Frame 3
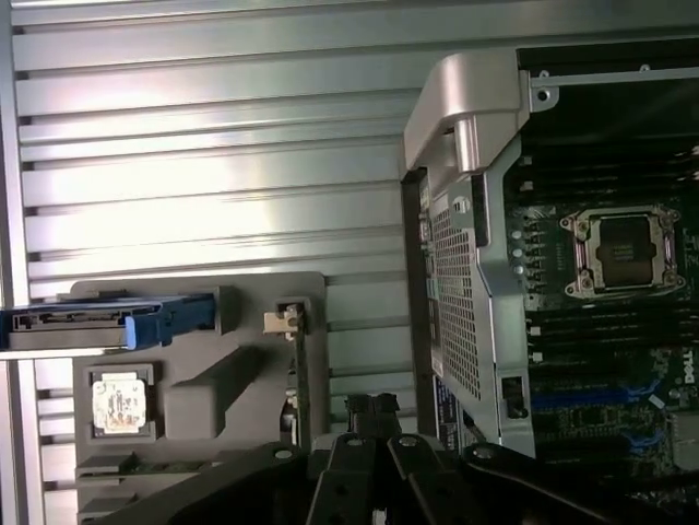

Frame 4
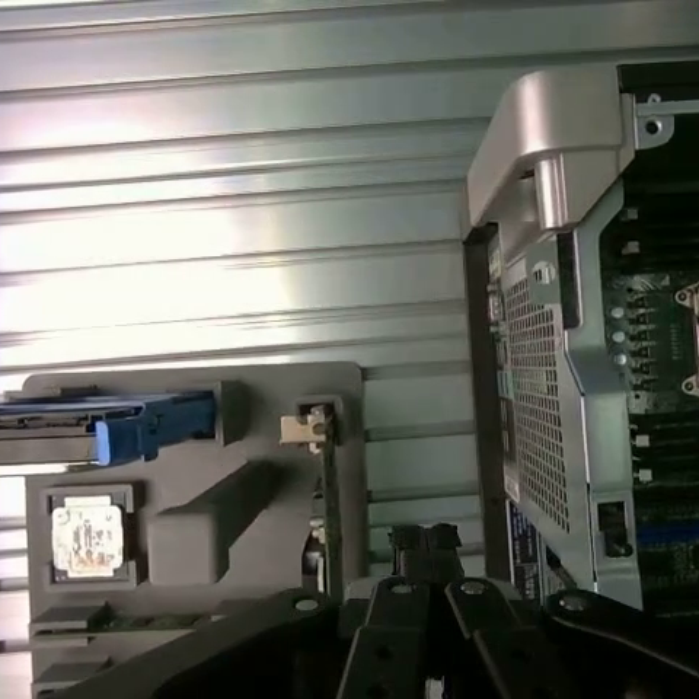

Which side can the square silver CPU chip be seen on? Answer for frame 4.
left
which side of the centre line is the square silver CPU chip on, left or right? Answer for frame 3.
left
